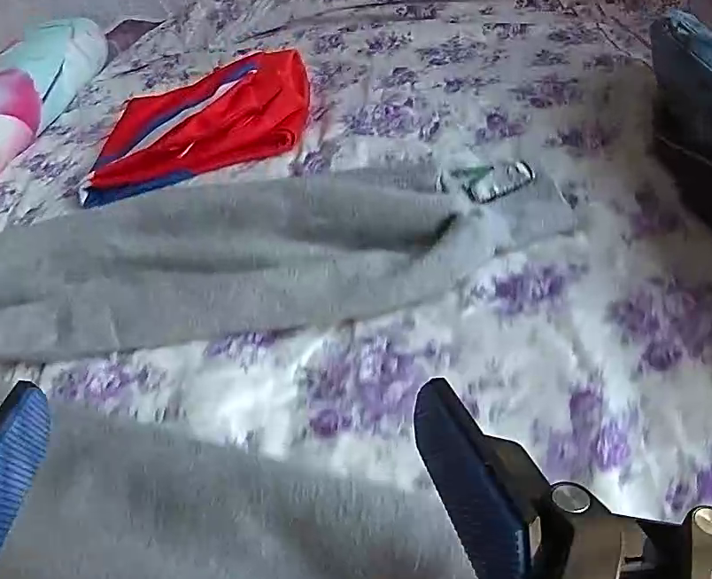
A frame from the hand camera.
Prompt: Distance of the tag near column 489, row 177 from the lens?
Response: 0.367 m

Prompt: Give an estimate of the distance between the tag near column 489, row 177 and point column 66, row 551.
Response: 0.337 m

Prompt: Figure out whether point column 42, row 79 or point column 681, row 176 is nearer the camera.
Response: point column 681, row 176

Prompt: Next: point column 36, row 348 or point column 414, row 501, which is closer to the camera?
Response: point column 414, row 501

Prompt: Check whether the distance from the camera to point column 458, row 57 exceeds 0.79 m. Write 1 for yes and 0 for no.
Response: 0

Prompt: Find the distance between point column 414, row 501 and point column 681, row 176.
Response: 0.264 m

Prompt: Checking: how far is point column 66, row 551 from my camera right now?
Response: 0.203 m

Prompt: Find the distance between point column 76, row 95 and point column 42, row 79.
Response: 0.085 m

